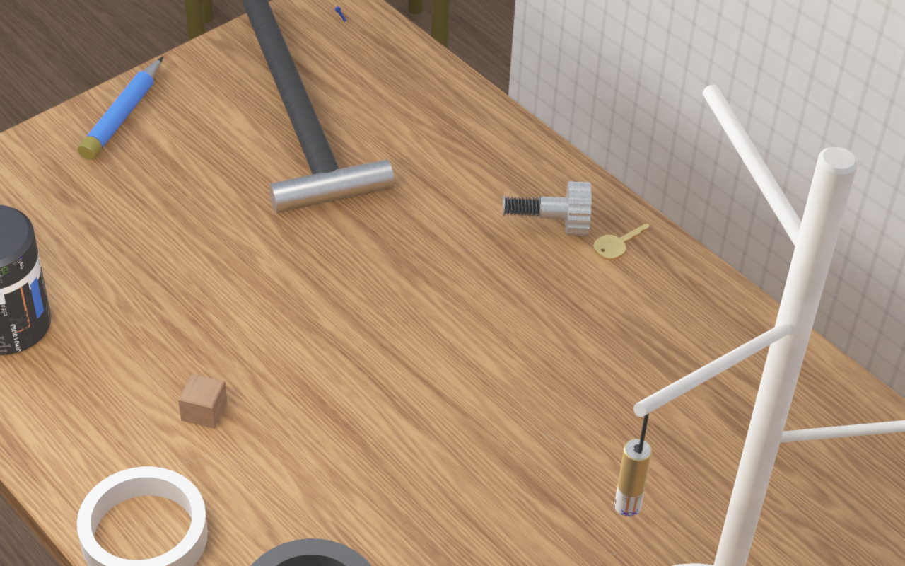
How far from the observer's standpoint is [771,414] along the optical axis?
1045mm

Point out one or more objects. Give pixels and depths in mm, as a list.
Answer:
- key (615, 244): 1551 mm
- marker (118, 112): 1628 mm

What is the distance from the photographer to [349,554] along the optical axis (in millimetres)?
1266

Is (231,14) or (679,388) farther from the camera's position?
(231,14)

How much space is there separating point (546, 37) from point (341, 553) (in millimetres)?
963

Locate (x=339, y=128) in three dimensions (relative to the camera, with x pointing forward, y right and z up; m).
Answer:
(1.647, -0.107, 0.146)

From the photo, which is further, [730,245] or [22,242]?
[730,245]

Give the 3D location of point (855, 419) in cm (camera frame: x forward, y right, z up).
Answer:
(142.9, 33.1, -11.2)

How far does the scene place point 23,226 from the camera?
139.4 cm

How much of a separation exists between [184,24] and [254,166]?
1.60m

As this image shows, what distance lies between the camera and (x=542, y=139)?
1.65m

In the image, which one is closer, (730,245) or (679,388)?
(679,388)

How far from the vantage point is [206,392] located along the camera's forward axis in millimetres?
1388

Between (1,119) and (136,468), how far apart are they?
174.4 centimetres

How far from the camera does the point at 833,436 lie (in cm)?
106.0

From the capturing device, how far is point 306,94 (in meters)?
1.65

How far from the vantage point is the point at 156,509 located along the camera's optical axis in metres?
1.34

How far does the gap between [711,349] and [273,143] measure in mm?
457
